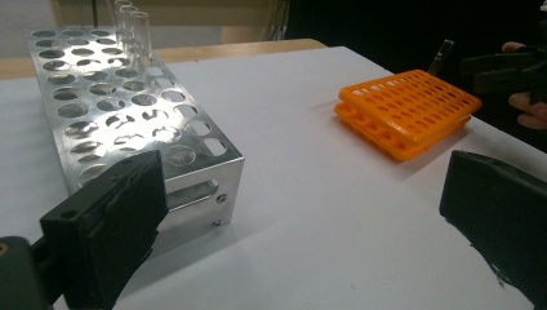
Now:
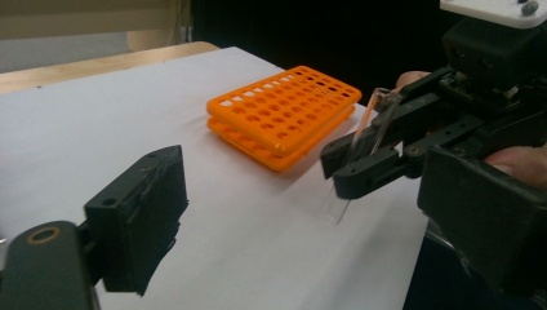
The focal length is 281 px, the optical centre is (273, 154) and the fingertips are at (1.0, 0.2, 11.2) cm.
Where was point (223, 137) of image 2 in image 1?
[349, 123]
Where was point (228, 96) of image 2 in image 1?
[358, 86]
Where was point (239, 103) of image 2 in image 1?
[368, 94]
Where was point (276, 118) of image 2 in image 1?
[404, 112]
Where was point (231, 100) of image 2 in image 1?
[361, 90]
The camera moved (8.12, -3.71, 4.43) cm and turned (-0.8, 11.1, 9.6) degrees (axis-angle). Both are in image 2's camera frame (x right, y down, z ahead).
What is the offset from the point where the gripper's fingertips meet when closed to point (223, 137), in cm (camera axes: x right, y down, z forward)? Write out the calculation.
Match in image 1: (349, 123)
Lens distortion: small
With the camera's turn undone = (349, 123) rotated by (0.8, -11.1, -9.6) degrees = (287, 113)
Parallax in x = 287 − 223 = 64 px
Pixels from centre = 287 − 273 = 14 px
Depth = (focal length × move right − pixels from centre × move ahead) ÷ parallax = (281 × 8.12 − 14 × 4.43) ÷ 64 = (2281.72 − 62.02) ÷ 64 = 2219.7 ÷ 64 = 34.7 cm
Right of the camera = (x − centre x) × depth ÷ focal length = (223 − 273) × 34.7 ÷ 281 = -6.2 cm
Down from the camera = (y − centre y) × depth ÷ focal length = (137 − 154) × 34.7 ÷ 281 = -2.1 cm
Offset = (right, down, depth) − fingertips = (-6.2, -2.1, 34.7) − (1.0, 0.2, 11.2) = (-7.2, -2.3, 23.5) cm
Between the fingers? no
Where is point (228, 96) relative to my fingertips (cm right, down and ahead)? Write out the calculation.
Match in image 1: (358, 86)
Lens distortion: small
With the camera's turn undone = (358, 86) rotated by (0.8, -11.1, -9.6) degrees = (289, 76)
Parallax in x = 289 − 228 = 61 px
Pixels from centre = 289 − 273 = 16 px
Depth = (focal length × move right − pixels from centre × move ahead) ÷ parallax = (281 × 8.12 − 16 × 4.43) ÷ 61 = (2281.72 − 70.88) ÷ 61 = 2210.84 ÷ 61 = 36.2 cm
Right of the camera ≈ -5.7 cm
Down from the camera ≈ -7.6 cm
Offset = (right, down, depth) − fingertips = (-5.7, -7.6, 36.2) − (1.0, 0.2, 11.2) = (-6.7, -7.8, 25.0) cm
Between the fingers? no
